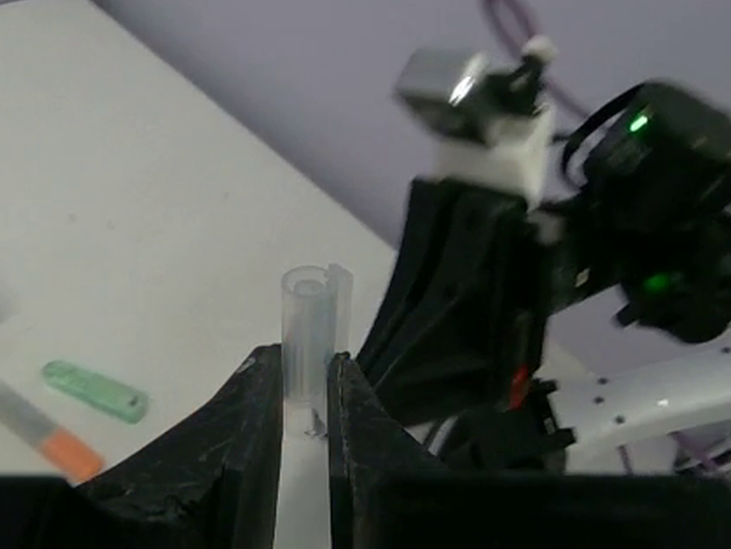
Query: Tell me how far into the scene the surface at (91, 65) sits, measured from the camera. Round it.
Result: about 32 inches
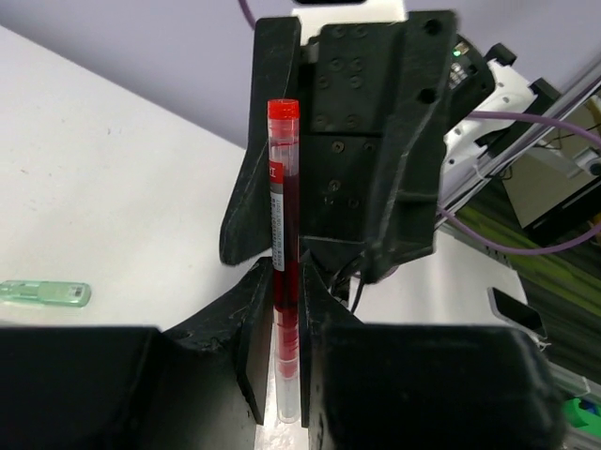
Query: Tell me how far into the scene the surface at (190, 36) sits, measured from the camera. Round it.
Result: about 25 inches
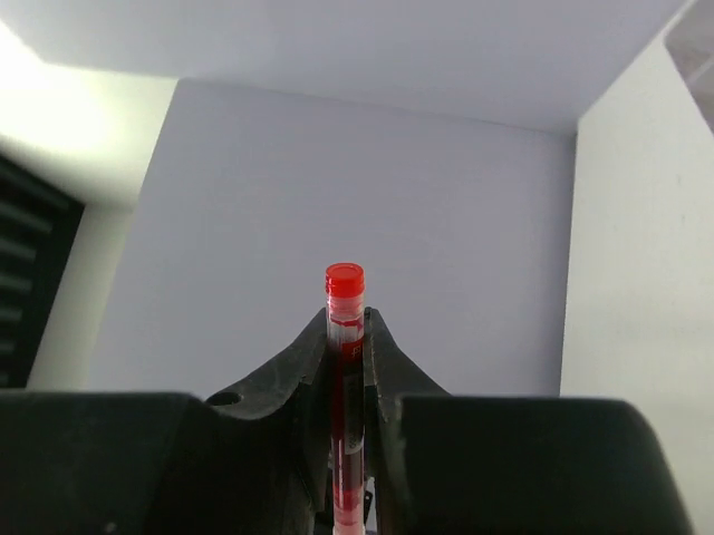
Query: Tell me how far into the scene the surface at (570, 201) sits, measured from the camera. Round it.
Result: about 36 inches
